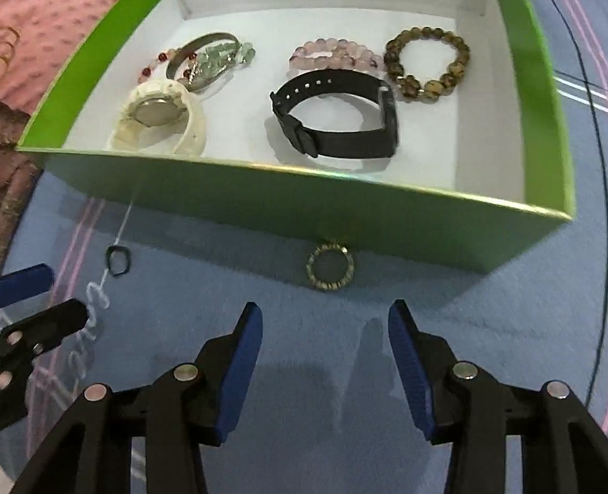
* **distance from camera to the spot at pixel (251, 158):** 18 cm
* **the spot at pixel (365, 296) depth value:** 15 cm
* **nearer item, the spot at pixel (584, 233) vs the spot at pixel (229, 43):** the spot at pixel (584, 233)
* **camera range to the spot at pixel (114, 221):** 20 cm
